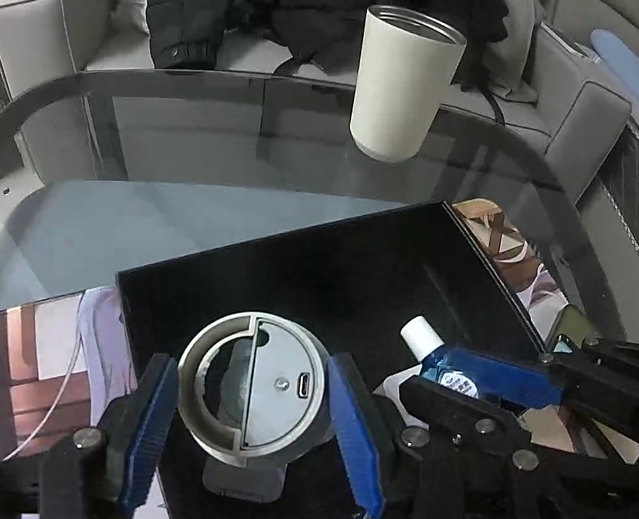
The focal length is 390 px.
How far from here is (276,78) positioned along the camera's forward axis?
41.8 centimetres

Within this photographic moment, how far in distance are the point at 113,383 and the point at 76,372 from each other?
2.4 centimetres

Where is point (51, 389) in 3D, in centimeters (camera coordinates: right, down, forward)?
(-14.6, 7.4, 16.8)

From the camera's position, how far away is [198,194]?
0.297 meters

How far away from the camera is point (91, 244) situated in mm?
240

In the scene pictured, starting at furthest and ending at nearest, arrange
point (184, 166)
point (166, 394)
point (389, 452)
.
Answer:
point (184, 166)
point (166, 394)
point (389, 452)

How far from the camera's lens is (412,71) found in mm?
266

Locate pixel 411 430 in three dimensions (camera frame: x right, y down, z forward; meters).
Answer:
(0.023, 0.040, 0.083)

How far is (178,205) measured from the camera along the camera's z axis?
0.285 meters

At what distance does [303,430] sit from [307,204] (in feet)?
0.702

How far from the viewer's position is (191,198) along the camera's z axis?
0.960 feet

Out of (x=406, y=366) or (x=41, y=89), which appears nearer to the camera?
(x=406, y=366)

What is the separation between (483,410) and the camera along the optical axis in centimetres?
11.8

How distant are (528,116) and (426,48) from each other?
65.4 centimetres

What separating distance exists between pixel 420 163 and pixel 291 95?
16.3cm

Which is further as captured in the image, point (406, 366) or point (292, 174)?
point (292, 174)

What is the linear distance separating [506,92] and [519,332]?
76.3 centimetres

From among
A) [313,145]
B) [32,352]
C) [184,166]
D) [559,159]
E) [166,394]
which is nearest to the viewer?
[166,394]

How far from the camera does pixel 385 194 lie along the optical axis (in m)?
0.322

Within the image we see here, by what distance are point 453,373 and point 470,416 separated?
0.114ft

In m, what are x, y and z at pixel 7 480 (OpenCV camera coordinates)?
(-0.064, 0.049, 0.052)

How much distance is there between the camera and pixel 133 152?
324 mm

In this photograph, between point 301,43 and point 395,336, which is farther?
point 301,43
